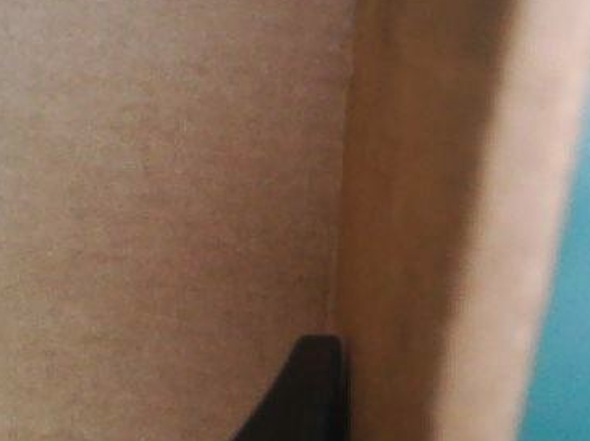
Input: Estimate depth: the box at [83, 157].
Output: Approximately 14.5 centimetres.
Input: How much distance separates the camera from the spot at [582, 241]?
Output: 14.6 centimetres or so.
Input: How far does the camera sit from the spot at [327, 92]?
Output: Maybe 13.9 centimetres.
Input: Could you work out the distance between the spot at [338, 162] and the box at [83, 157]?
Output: Roughly 4.5 centimetres in a straight line.
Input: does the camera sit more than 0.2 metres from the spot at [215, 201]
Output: no
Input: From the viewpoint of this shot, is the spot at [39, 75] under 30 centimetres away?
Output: yes
